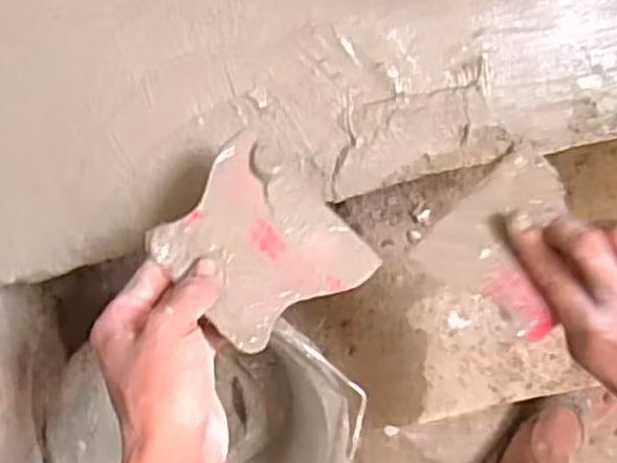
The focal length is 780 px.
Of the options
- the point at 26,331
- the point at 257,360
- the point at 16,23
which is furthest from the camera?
the point at 257,360

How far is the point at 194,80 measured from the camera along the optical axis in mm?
568

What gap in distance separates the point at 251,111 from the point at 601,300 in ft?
0.90

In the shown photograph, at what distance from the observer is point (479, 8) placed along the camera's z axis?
57.1cm

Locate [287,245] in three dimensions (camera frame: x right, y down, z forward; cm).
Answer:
(-1.4, 0.9, 49.2)

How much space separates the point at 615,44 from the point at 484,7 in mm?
99

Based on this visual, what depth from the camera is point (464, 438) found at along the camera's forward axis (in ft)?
3.64

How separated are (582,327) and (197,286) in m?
0.26

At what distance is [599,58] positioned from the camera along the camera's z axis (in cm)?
58.1

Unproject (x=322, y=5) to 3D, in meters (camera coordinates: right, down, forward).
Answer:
(0.008, -0.162, 0.564)

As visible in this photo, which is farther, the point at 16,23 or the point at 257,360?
the point at 257,360

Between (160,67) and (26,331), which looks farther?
(26,331)

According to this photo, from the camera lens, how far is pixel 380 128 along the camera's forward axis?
58.0cm

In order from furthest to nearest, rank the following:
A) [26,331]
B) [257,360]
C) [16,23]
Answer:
[257,360] → [26,331] → [16,23]

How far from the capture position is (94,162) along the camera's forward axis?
0.56m

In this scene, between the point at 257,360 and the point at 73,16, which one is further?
the point at 257,360

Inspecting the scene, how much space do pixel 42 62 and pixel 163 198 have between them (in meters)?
0.13

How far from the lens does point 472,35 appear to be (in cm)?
57.4

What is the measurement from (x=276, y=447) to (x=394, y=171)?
344 mm

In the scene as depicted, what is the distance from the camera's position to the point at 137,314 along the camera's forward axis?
1.460ft

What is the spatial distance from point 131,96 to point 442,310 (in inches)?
16.65

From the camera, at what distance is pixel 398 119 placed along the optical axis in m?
0.58

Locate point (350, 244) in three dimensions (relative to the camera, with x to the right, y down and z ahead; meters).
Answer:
(0.026, 0.009, 0.506)
